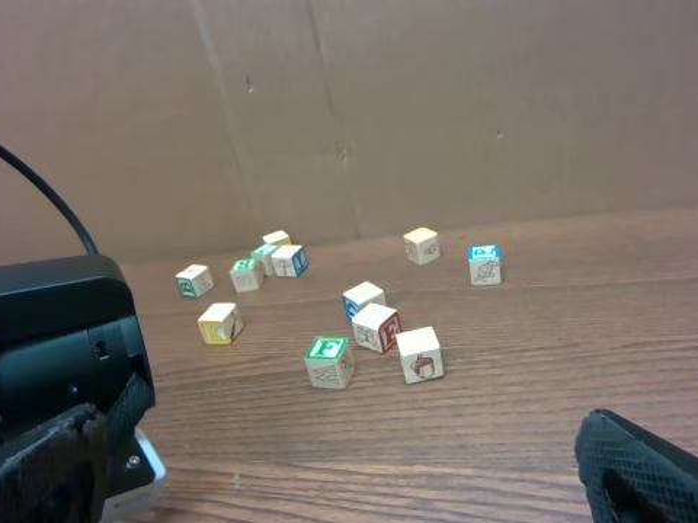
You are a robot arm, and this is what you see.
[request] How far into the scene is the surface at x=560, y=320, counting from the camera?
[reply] Roughly 15.9 inches from the viewpoint.
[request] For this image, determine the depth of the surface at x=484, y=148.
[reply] Depth: 22.5 inches.
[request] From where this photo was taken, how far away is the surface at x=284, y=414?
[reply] About 14.7 inches.
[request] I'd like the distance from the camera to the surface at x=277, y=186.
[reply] Close to 25.7 inches.
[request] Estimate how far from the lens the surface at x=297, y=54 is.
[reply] Approximately 22.2 inches.
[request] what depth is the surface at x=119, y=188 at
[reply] Somewhere near 28.5 inches.
